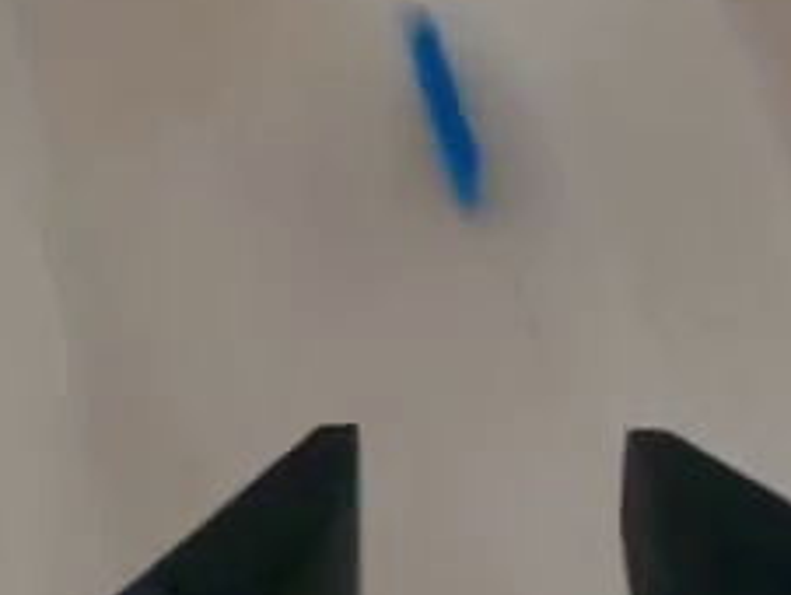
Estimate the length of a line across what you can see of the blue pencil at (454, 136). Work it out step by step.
Real span ≈ 5.4 cm
Opposite edges: (415, 8), (476, 209)
Span in pixels = √((476 − 415)² + (209 − 8)²) = 210 px
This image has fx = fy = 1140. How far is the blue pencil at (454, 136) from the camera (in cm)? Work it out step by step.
Distance from the camera = focal length × real span ÷ span in pixels = 1140 × 5.4 ÷ 210 = 29.3 cm
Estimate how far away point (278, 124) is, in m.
0.307
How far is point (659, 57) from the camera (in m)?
0.301
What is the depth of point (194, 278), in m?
0.294
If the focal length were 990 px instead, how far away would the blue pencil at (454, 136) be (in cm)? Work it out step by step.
Distance from the camera = focal length × real span ÷ span in pixels = 990 × 5.4 ÷ 210 = 25.5 cm
